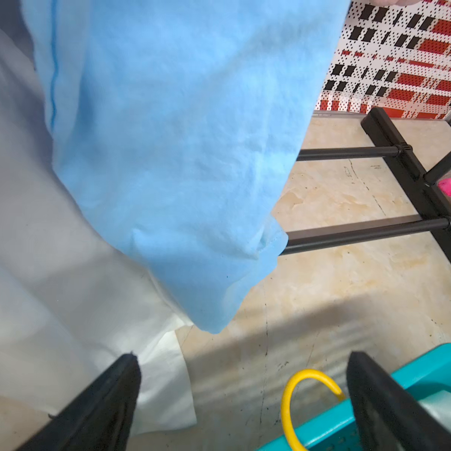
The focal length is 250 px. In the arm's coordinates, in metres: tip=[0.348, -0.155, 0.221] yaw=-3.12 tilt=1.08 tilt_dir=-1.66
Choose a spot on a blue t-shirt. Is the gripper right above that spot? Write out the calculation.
Blue t-shirt: pixel (169, 156)
Where the gripper would land: (202, 393)
Gap right in the image ≈ -0.040 m
Gap up in the image ≈ 0.085 m
Image right, in the arm's axes = (cos(yaw), sin(yaw)) = (cos(-3.12), sin(-3.12)) = (-1.000, -0.022)
Image up, in the arm's axes = (-sin(yaw), cos(yaw)) = (0.022, -1.000)
Move = gap right * image right + gap up * image up = -0.040 * (-1.000, -0.022) + 0.085 * (0.022, -1.000) = (0.042, -0.084) m
New position = tip + move = (0.348, -0.155) + (0.042, -0.084) = (0.390, -0.239) m
Length of the move = sqrt(0.042^2 + (-0.084)^2) = 0.094 m
Lined up (within 0.02 m)? 0.094 >= 0.02, so no
